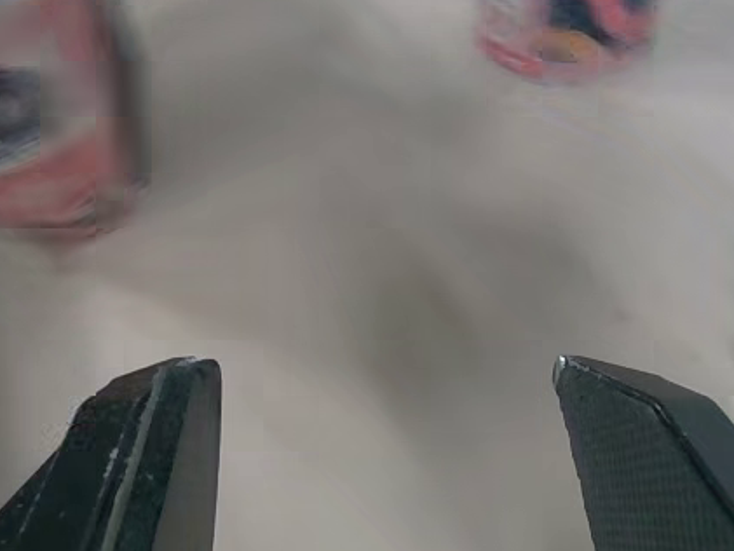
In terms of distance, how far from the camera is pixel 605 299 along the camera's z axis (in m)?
0.200

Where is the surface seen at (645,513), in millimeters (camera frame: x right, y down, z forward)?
(31, 26, 76)

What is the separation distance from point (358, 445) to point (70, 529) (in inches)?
4.74

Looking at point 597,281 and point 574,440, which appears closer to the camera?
point 574,440

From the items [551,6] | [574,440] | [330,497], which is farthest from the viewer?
[551,6]

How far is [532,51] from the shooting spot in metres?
0.271

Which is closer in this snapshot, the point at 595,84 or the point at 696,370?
the point at 696,370

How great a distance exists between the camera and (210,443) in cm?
8.5

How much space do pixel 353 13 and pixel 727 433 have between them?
266mm

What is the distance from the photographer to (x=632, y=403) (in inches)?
3.19

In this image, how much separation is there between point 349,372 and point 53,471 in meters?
0.131

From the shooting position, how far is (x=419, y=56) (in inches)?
11.06

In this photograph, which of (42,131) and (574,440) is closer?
(574,440)

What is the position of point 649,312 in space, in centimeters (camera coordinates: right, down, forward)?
(7.9, 1.1, 19.7)

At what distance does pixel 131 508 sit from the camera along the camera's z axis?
0.060 meters

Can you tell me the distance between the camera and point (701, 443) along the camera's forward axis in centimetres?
7.1

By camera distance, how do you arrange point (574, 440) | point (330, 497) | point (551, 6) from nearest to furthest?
point (574, 440)
point (330, 497)
point (551, 6)

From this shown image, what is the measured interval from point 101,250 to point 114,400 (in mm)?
175

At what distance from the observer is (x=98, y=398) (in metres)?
0.073

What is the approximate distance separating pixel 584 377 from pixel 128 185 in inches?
7.26

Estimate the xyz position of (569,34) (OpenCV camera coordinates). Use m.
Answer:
(0.074, -0.089, 0.262)

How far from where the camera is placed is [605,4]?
25.3 centimetres

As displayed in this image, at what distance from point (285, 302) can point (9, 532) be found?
15.5cm
